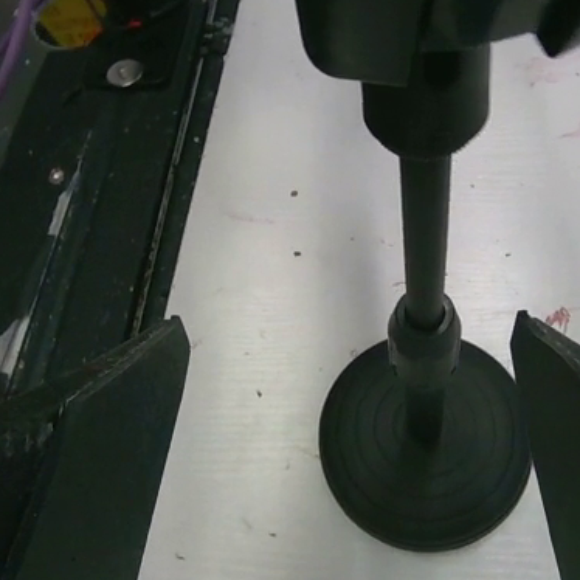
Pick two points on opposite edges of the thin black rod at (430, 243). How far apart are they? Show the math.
Physical size ≈ 1.2 cm
Edges: (403, 243), (447, 243)
Apparent size = 447 - 403 = 44 px
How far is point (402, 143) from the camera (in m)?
0.126
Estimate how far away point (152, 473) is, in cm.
12.6
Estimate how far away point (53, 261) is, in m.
0.393
